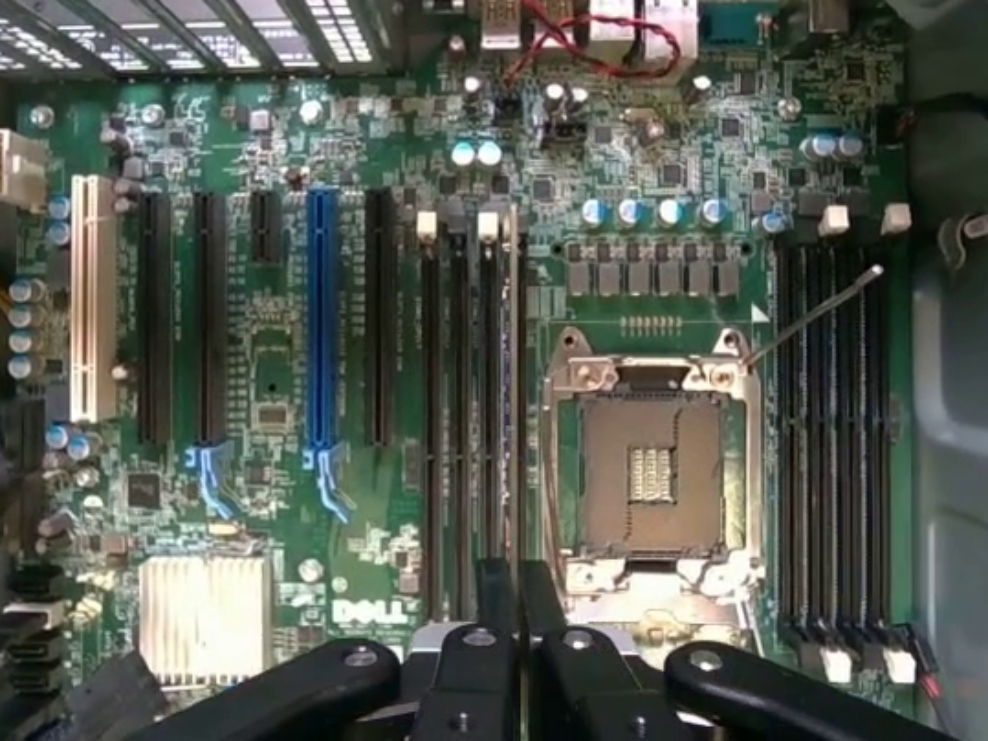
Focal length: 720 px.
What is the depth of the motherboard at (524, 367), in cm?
25.4
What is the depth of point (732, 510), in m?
0.253
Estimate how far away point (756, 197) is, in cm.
25.4
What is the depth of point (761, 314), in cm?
25.5
